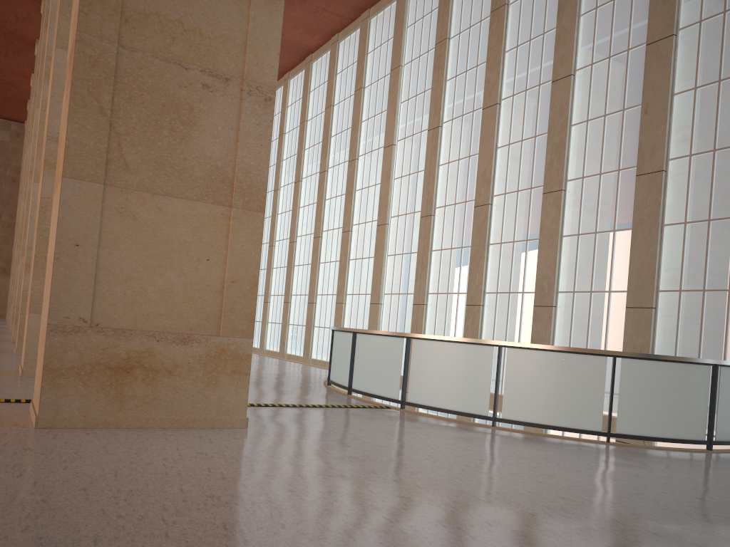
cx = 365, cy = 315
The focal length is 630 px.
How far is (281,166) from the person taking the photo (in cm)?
3898

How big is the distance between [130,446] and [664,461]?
8421 millimetres

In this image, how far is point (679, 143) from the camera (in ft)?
52.0

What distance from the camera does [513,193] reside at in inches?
823

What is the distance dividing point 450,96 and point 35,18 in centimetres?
2514

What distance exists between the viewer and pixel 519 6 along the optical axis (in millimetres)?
21457

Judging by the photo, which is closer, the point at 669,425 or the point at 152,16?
the point at 152,16

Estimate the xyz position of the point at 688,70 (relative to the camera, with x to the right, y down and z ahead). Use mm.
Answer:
(8096, -6133, 15798)

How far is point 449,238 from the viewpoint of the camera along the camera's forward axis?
23.7 meters

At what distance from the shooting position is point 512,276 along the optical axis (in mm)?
20577

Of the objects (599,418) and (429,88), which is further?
(429,88)

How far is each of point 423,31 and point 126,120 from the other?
20.4 meters

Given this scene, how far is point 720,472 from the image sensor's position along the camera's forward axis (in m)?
9.94

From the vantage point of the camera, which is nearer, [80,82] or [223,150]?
[80,82]

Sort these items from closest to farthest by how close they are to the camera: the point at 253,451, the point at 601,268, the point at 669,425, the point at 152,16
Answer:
the point at 253,451 → the point at 152,16 → the point at 669,425 → the point at 601,268

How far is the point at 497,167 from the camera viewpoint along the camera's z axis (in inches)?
854

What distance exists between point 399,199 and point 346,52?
10.7 metres

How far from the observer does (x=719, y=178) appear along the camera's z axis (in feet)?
48.7

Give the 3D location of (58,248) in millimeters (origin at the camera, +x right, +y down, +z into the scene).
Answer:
(-4283, -932, 8823)

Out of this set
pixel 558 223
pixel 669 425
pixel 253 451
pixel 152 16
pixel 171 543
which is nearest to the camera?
pixel 171 543

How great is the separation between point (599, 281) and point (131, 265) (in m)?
12.9

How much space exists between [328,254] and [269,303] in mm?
7911

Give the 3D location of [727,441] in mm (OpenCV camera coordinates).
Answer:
(7052, 2461, 12273)
